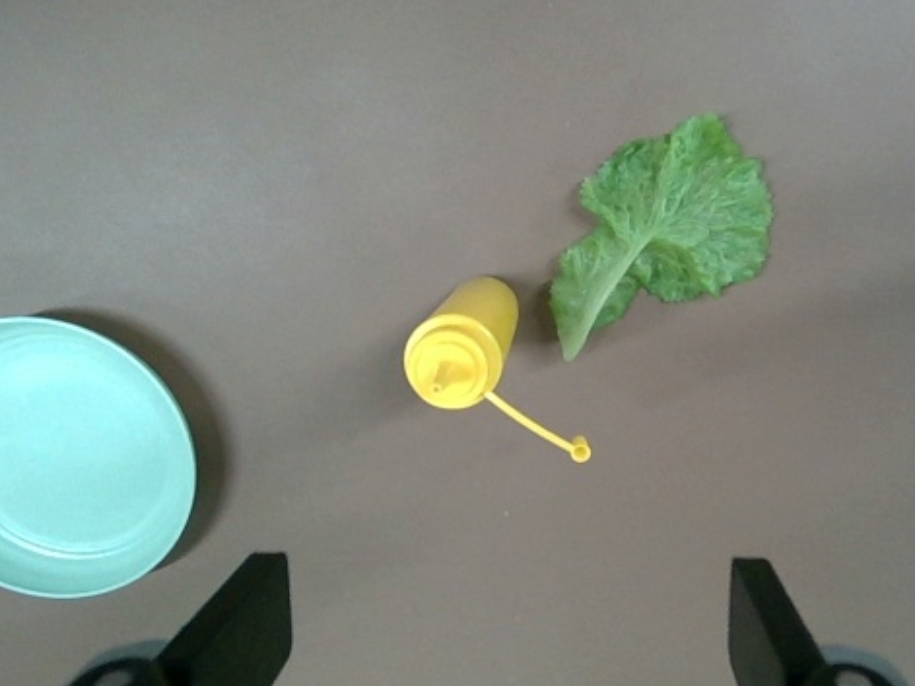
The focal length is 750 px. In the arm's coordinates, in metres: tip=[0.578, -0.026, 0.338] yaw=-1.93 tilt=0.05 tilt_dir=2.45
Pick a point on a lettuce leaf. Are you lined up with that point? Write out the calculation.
Lettuce leaf: at (669, 226)
Where the gripper would land: (551, 318)
Gap right in the image ≈ 0.074 m
Gap up in the image ≈ 0.056 m
Image right, in the arm's axes = (cos(yaw), sin(yaw)) = (cos(-1.93), sin(-1.93)) = (-0.352, -0.936)
Image up, in the arm's axes = (-sin(yaw), cos(yaw)) = (0.936, -0.352)
Move = gap right · image right + gap up · image up = 0.074 · (-0.352, -0.936) + 0.056 · (0.936, -0.352) = (0.026, -0.089) m
Target = tip + move = (0.578, -0.026) + (0.026, -0.089) = (0.604, -0.115) m
Length of the move = √(0.026² + (-0.089)²) = 0.093 m
Lined up (within 0.02 m)? 0.093 ≥ 0.02, so no
